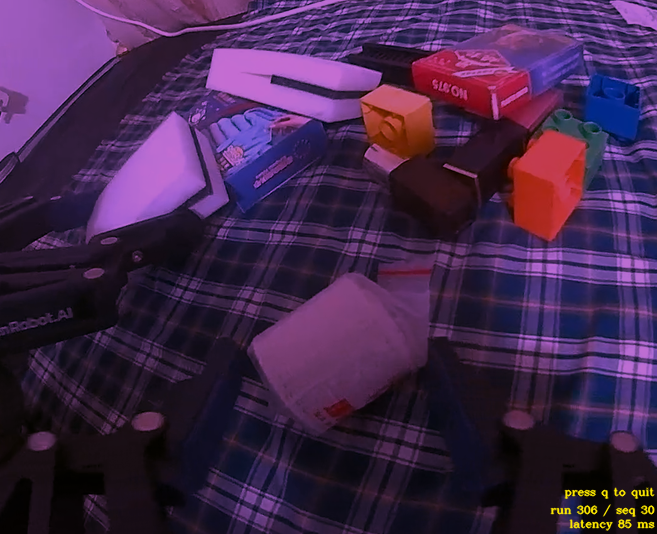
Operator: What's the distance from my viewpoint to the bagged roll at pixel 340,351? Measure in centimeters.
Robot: about 10.3 centimetres
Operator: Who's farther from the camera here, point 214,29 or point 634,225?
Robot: point 214,29
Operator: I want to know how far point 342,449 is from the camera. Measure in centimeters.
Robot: about 11.8 centimetres
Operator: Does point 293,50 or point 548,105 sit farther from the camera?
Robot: point 293,50
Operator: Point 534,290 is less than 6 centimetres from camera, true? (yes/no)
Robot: no
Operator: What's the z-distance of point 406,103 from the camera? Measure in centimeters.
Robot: about 16.9 centimetres
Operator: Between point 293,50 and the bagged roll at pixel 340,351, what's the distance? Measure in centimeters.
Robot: about 31.4 centimetres
